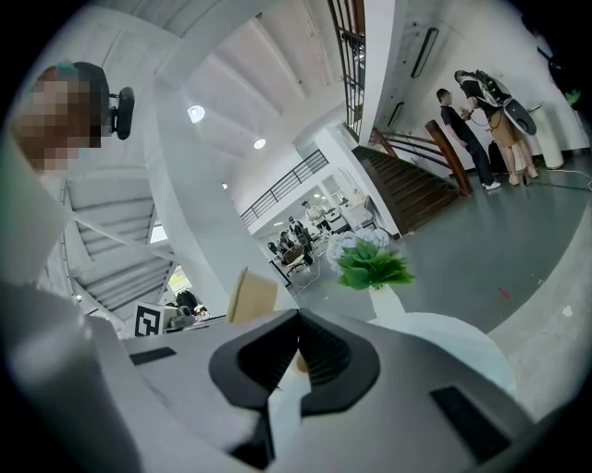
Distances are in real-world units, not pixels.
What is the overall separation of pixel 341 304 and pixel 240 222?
150.3cm

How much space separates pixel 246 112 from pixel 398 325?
21.893ft

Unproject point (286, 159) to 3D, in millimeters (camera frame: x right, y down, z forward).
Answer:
(-516, -3507, 5643)

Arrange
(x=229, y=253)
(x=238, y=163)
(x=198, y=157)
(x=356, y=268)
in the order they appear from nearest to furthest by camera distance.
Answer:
(x=356, y=268)
(x=229, y=253)
(x=198, y=157)
(x=238, y=163)

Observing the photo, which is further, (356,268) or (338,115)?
(338,115)

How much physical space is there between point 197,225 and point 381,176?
12.190ft

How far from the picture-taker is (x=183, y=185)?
0.411 metres

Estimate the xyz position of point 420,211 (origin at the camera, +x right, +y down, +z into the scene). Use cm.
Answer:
(199.6, -46.0, 183.8)

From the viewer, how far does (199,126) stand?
133.89 inches

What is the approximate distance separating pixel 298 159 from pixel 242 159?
2.730 m

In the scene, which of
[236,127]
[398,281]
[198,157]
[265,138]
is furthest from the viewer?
[265,138]

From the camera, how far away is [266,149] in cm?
559.6

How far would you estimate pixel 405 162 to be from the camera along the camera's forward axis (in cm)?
262.1

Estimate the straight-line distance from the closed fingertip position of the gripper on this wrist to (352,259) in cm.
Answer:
20.8

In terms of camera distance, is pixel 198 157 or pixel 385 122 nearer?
pixel 198 157

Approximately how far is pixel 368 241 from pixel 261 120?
6.856 meters

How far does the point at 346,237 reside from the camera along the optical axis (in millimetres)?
355

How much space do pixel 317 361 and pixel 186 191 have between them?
1.936ft

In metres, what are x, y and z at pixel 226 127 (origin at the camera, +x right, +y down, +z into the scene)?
(-2.660, -4.161, 4.028)

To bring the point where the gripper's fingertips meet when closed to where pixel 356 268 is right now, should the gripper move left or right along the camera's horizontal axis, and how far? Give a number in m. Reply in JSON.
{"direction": "right", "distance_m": 0.119}

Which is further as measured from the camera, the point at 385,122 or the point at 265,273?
the point at 385,122

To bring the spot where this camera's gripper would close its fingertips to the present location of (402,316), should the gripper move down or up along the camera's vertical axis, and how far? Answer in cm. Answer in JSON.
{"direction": "down", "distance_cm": 13.9}

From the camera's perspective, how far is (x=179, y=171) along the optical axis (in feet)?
1.357

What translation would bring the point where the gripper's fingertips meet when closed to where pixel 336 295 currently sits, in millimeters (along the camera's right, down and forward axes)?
(532, 720, 1713)

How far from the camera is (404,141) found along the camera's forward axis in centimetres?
236.2

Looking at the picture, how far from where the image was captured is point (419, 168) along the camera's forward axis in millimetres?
2246

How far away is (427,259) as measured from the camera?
1.104 meters
